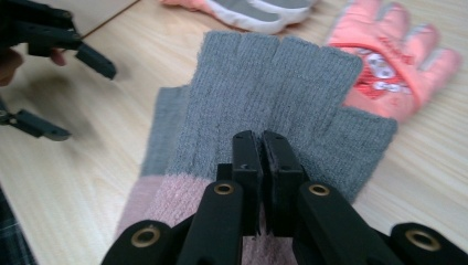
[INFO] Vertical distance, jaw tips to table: 9.2 centimetres
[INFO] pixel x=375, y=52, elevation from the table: 4.3 centimetres
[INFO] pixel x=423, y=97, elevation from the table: 2.4 centimetres
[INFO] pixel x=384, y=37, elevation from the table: 4.6 centimetres
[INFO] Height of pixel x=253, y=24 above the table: 2.2 centimetres
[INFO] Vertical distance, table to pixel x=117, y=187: 0.0 centimetres
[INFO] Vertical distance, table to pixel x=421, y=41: 3.2 centimetres
